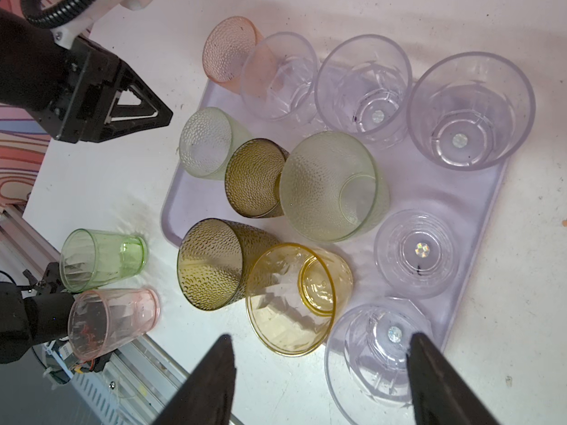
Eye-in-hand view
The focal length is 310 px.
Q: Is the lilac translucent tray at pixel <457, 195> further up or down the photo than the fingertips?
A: up
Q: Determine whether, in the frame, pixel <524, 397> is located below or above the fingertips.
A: below
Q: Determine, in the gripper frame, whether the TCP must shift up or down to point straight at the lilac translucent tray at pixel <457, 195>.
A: down
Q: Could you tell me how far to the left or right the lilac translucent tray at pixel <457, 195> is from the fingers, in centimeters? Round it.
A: right 14 centimeters
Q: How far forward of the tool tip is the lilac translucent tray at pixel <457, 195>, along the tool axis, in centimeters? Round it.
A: 19 centimeters
